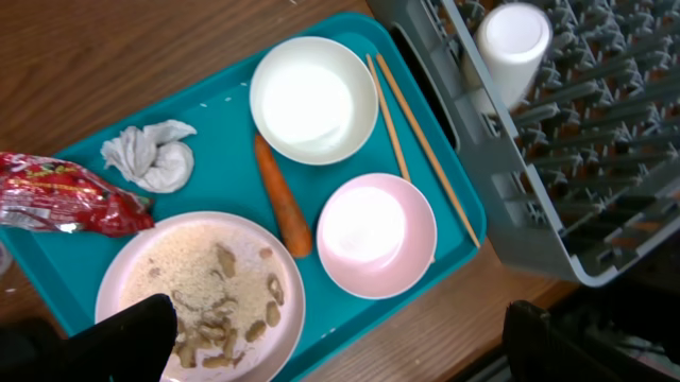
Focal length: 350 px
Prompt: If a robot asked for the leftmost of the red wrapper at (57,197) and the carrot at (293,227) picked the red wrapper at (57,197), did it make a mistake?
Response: no

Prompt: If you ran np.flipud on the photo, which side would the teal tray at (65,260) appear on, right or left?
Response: left

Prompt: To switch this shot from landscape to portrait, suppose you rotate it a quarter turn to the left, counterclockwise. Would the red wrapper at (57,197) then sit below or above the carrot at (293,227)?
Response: below

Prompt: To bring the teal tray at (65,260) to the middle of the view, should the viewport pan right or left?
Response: left

